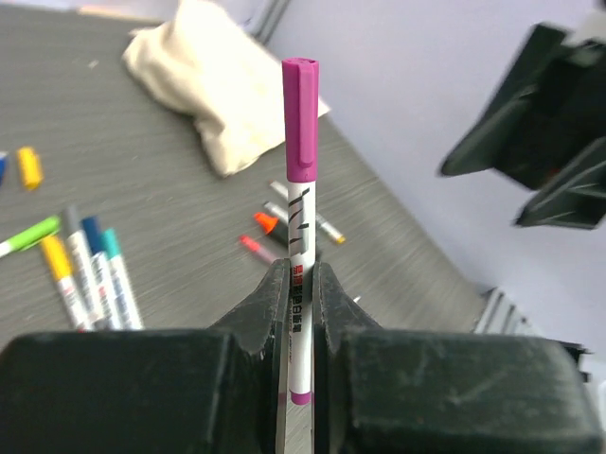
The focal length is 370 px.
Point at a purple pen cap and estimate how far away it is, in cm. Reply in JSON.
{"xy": [299, 71], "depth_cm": 11.7}
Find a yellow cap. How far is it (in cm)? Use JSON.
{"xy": [30, 165], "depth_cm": 34.0}
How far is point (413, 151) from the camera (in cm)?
71.7
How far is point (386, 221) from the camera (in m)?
0.634
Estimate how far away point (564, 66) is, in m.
0.244
